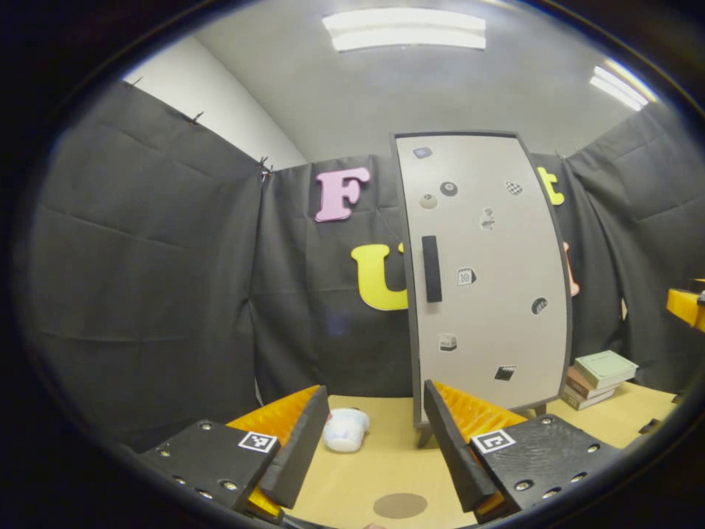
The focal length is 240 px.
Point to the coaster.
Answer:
[400, 505]

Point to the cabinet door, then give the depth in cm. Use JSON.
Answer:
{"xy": [487, 272], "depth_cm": 42.8}

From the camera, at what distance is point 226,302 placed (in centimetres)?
98.1

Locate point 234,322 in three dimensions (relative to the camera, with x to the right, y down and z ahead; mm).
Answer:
(-569, 306, 992)

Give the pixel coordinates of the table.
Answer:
[363, 477]

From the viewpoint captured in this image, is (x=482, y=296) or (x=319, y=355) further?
(x=319, y=355)

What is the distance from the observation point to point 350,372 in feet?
3.21

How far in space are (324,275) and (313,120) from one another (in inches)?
90.19

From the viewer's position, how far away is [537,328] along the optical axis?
367 mm

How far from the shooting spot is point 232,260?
3.521ft

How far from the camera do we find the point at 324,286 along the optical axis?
43.35 inches

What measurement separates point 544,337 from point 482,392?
194 mm

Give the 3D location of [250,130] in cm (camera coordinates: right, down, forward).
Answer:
(-101.2, -143.5, 173.7)

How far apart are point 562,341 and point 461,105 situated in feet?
8.54

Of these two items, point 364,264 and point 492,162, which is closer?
point 492,162

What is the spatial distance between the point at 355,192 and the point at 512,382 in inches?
46.32

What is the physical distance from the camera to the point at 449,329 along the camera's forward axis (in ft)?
1.41

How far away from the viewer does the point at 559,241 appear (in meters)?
0.38

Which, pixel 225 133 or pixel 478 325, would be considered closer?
pixel 478 325

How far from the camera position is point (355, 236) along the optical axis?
114.2 cm
